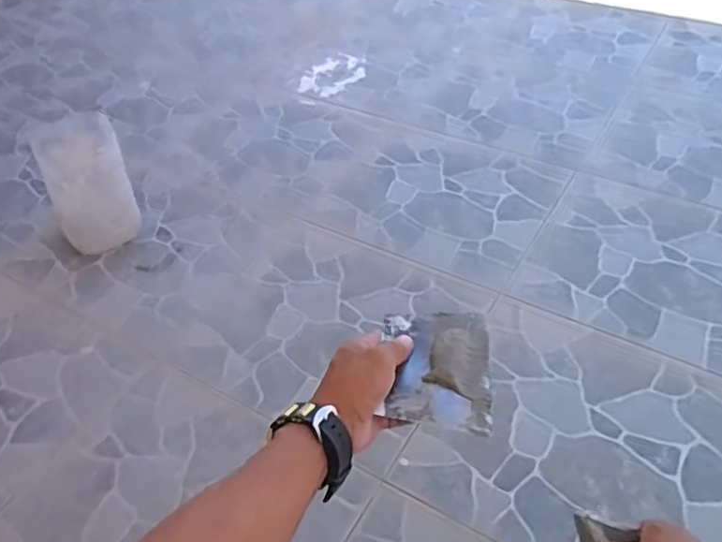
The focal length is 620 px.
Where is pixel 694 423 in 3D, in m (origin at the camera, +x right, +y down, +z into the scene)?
(0.445, 0.209, 0.883)

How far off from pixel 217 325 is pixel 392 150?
0.591 m

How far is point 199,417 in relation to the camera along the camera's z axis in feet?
2.795

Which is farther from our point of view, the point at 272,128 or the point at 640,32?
the point at 640,32

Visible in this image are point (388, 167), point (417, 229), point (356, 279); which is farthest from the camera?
point (388, 167)

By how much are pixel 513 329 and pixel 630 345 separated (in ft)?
0.552

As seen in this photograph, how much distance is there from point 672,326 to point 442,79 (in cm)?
83.5

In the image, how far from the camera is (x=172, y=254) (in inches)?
43.66

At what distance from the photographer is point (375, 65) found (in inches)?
64.06

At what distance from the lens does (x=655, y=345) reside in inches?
38.67

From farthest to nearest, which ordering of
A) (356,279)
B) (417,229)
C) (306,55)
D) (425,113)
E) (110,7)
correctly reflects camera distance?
(110,7) > (306,55) > (425,113) > (417,229) > (356,279)

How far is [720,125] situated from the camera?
1.426 m

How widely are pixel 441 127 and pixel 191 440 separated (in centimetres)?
90.4

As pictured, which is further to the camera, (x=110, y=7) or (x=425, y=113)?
(x=110, y=7)

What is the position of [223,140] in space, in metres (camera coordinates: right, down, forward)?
(-0.310, -0.287, 1.386)

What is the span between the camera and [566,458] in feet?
2.736

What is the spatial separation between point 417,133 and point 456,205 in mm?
260

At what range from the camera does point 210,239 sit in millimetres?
1149

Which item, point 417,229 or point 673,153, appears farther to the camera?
point 673,153

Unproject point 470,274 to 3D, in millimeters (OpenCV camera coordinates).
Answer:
(182, 9, 1099)

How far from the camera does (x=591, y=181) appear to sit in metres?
1.282

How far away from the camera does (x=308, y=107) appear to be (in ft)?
4.898

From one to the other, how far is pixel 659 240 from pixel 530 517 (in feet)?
1.985
